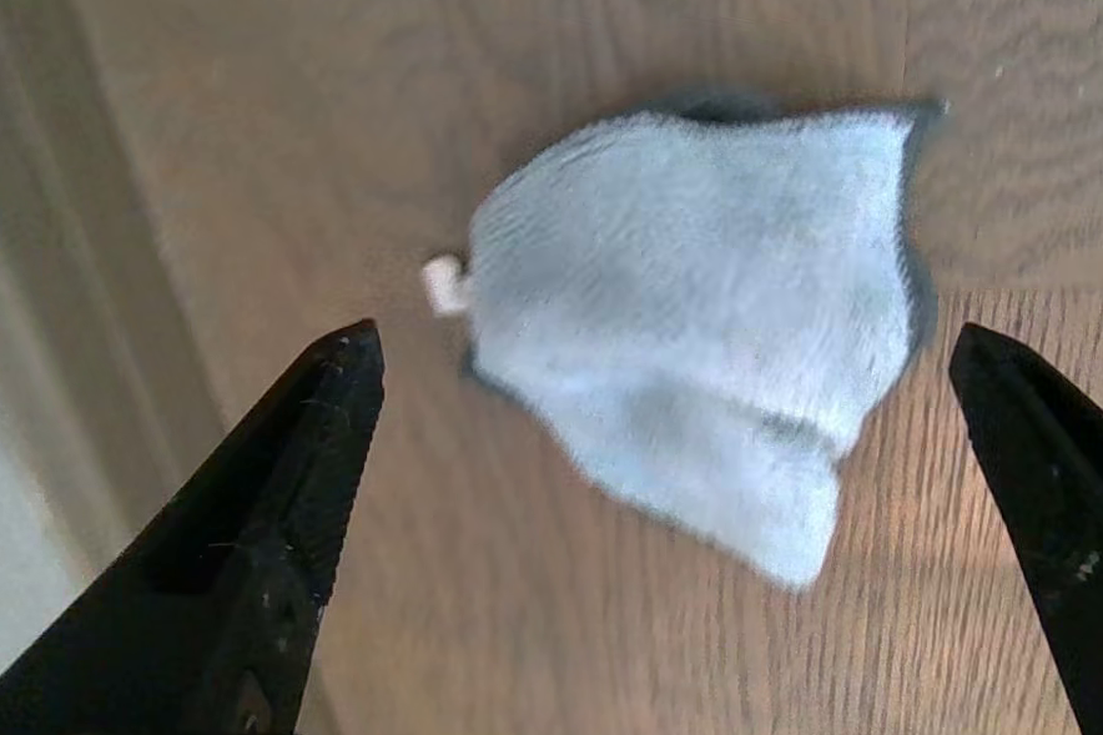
**Hey, how wide's the fluffy pale cloth at (698,292)?
Options: 0.11 m | 0.22 m**
0.11 m

